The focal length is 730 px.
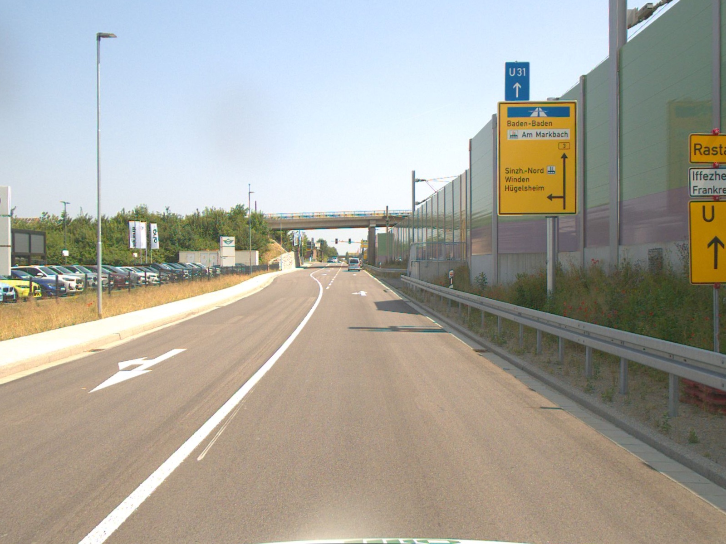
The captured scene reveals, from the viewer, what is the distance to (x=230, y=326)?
19.6 meters

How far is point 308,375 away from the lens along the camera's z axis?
10920 mm

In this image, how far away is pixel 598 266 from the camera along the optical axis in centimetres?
1857

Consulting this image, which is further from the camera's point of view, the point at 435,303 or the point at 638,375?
the point at 435,303

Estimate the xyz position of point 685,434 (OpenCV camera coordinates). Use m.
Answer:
(3.02, 1.46, 6.86)

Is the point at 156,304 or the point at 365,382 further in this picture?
the point at 156,304

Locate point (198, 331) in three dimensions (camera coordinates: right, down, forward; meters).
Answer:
(-4.13, 1.43, 18.44)

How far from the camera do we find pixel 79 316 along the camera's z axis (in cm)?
1932

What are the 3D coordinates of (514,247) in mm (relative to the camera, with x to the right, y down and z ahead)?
(5070, -782, 24484)

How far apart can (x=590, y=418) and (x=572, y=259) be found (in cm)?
1388

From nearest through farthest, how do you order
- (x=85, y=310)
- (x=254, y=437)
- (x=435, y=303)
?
(x=254, y=437)
(x=85, y=310)
(x=435, y=303)

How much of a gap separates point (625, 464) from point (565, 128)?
41.3ft

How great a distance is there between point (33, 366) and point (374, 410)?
6.76m

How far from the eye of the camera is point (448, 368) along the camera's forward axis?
38.3 ft

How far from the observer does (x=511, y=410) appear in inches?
328

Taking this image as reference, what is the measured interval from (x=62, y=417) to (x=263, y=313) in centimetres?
1617

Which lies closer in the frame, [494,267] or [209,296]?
[494,267]

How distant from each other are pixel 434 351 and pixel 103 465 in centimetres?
888

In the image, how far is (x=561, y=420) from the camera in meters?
7.83

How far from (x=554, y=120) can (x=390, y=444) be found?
12.6m

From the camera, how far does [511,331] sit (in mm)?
15760

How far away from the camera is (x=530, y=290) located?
778 inches

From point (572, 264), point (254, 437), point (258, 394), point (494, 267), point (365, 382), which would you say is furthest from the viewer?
point (494, 267)
